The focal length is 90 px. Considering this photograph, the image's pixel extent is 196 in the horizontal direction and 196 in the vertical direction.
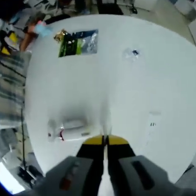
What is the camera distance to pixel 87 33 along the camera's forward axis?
0.28 metres

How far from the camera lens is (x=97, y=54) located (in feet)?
0.92

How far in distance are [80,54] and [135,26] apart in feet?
0.87

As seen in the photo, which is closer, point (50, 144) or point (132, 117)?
point (132, 117)

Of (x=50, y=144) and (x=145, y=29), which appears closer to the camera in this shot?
(x=145, y=29)

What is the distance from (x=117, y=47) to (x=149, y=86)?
0.18 metres

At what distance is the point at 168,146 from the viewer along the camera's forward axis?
0.26 metres

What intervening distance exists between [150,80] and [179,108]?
197 mm

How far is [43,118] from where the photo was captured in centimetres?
31.7

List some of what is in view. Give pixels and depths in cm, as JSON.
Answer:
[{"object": "sachet", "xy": [78, 42], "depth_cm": 28.4}, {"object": "white tube", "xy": [75, 133], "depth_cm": 26.0}]

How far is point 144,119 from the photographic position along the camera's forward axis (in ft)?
0.89

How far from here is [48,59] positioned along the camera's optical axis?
305 mm

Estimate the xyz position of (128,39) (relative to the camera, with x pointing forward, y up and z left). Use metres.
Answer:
(0.264, 0.226, -0.113)

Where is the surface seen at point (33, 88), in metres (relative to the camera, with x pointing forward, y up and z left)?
(0.319, 0.042, 0.302)

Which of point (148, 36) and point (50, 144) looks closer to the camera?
point (148, 36)

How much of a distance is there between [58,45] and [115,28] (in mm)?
251

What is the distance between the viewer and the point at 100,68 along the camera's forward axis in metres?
0.28

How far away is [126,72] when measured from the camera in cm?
27.2
